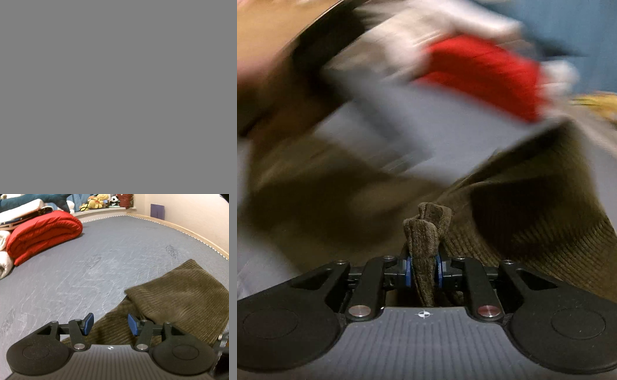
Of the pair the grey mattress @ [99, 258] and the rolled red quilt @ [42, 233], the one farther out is the rolled red quilt.
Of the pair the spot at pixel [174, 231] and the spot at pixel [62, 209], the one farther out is the spot at pixel [174, 231].
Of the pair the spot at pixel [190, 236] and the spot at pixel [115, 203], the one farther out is the spot at pixel [115, 203].
